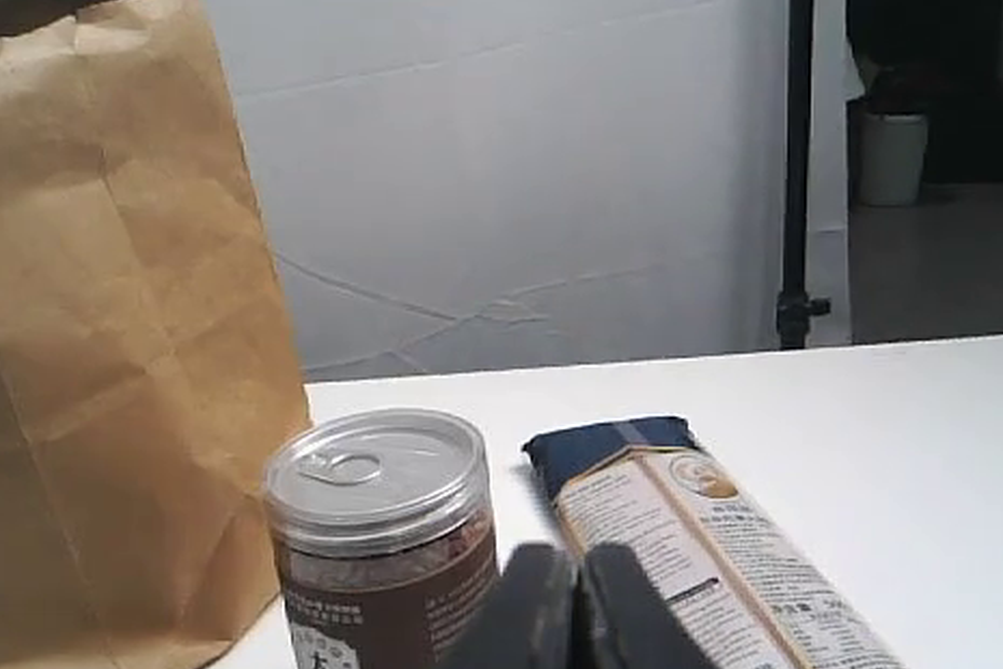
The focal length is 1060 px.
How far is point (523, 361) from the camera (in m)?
1.045
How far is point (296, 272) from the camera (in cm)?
97.8
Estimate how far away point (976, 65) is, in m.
4.010
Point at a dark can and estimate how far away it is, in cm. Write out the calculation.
Location: (382, 568)
Opposite edges: (284, 595), (494, 557)
Size in pixels = √((494 - 284)² + (595 - 557)²) = 213 px
Real size ≈ 7.2 cm
Distance = focal length · real size / size in pixels = 1060 · 7.2 / 213 = 35.8 cm
